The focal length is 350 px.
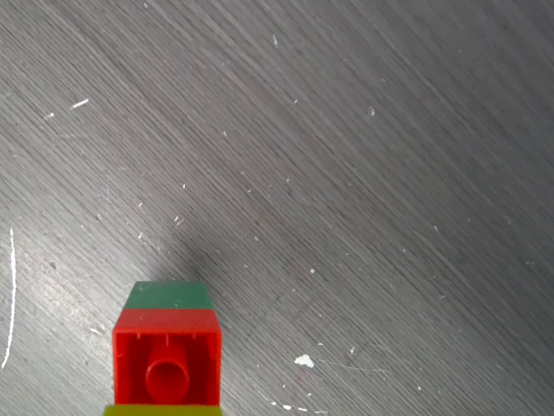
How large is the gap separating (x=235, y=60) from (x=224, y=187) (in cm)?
6.1

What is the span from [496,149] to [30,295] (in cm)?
26.3

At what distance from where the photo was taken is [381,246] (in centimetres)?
21.8

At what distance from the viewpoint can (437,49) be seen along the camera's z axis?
221mm

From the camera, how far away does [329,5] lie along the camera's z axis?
206mm

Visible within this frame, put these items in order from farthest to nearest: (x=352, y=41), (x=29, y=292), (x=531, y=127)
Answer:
(x=531, y=127) > (x=352, y=41) > (x=29, y=292)

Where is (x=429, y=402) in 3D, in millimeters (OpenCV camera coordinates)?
(84, 106, 230)

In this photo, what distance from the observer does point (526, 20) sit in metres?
0.232

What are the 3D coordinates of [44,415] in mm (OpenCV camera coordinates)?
(-135, 115, 171)

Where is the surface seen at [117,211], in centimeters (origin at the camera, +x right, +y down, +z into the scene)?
(-8.7, 0.1, 18.0)

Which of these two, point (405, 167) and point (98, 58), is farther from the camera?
point (405, 167)

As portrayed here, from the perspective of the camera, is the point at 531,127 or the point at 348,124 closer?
the point at 348,124

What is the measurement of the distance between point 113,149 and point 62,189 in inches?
1.39

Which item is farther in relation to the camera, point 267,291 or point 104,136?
point 267,291

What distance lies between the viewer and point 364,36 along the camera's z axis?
21.1 centimetres

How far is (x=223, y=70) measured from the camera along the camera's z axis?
193mm

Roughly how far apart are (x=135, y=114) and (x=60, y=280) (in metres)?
0.096

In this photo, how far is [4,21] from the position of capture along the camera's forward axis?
6.40 inches

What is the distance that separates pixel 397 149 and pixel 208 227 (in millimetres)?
107

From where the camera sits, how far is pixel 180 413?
0.261ft

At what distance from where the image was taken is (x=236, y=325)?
199 millimetres

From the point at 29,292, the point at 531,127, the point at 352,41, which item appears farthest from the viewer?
the point at 531,127

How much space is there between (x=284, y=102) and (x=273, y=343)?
12.3cm
